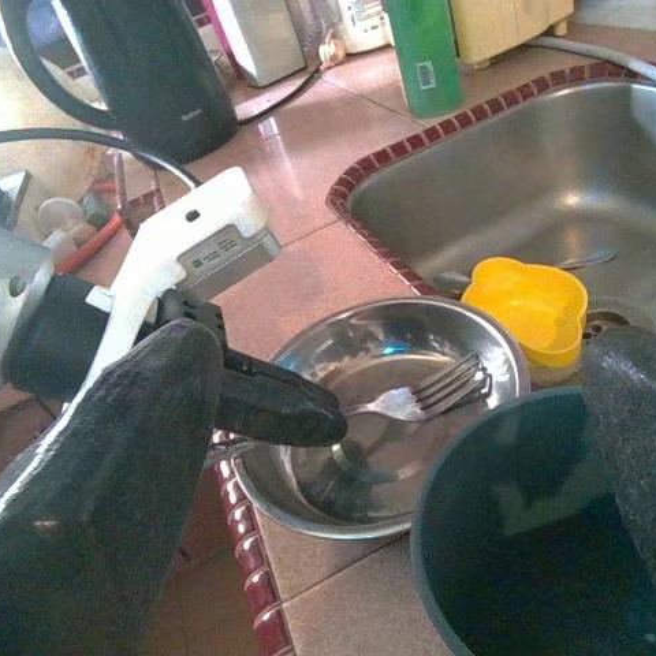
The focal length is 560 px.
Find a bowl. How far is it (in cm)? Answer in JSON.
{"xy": [354, 488], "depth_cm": 26.6}
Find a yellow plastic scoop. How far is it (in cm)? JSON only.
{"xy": [537, 299], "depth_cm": 50.9}
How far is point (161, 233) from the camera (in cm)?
20.7
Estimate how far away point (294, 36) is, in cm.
87.8
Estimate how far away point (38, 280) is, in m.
0.20
